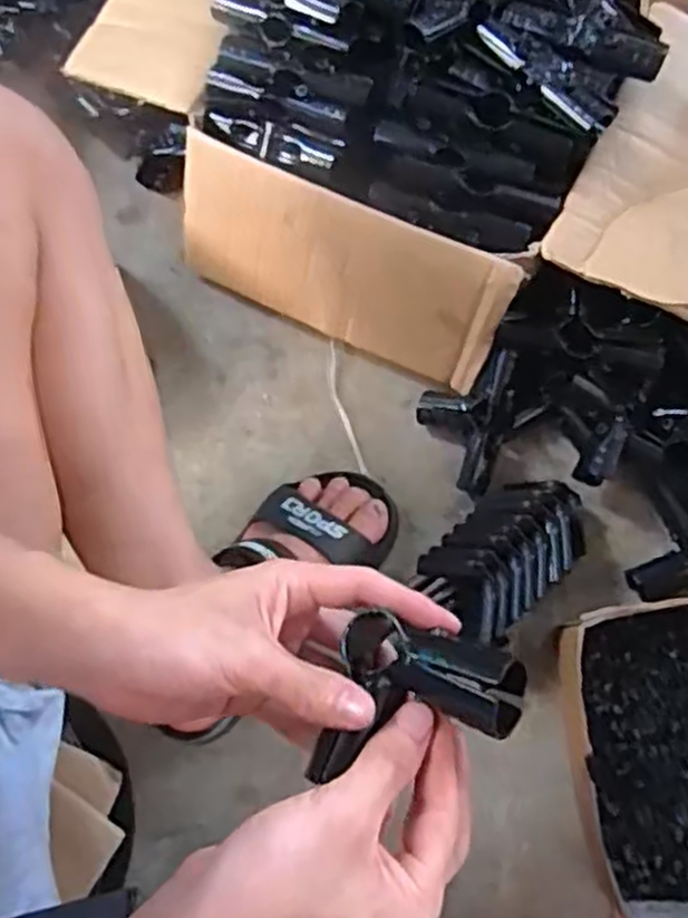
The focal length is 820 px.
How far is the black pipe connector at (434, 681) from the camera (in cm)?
36.1
